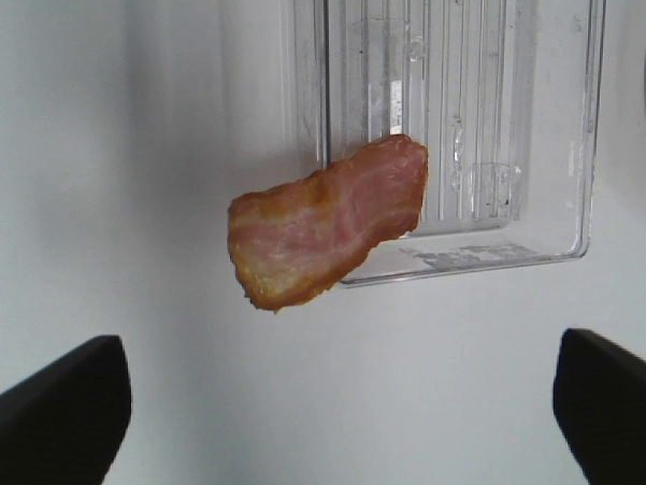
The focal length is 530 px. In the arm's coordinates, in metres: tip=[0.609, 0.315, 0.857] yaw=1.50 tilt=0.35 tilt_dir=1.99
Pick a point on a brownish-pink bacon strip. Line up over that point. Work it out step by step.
Brownish-pink bacon strip: at (327, 220)
Going straight down, the gripper lands at: (280, 286)
Error right in the image ≈ 0.020 m
Error up in the image ≈ 0.020 m
Image right, in the arm's axes = (cos(yaw), sin(yaw)) = (cos(1.50), sin(1.50)) = (0.071, 0.997)
Image up, in the arm's axes = (-sin(yaw), cos(yaw)) = (-0.997, 0.071)
Move = error right * image right + error up * image up = 0.020 * (0.071, 0.997) + 0.020 * (-0.997, 0.071) = (-0.019, 0.021) m
New position = tip + move = (0.609, 0.315) + (-0.019, 0.021) = (0.590, 0.336) m
Length of the move = sqrt((-0.019)^2 + 0.021^2) = 0.028 m
Lined up to begin with (within 0.02 m)? 0.028 >= 0.02, so no
